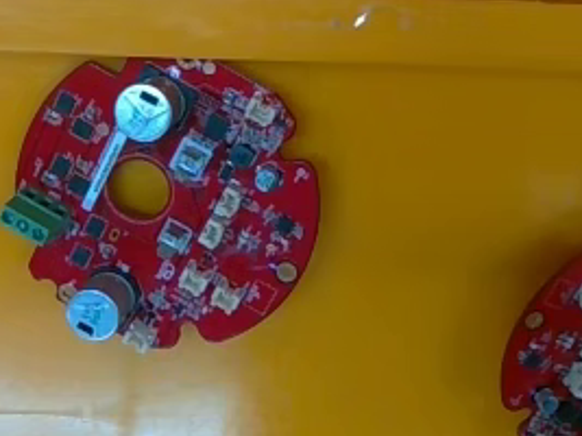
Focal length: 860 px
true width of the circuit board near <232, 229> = 9.1 cm
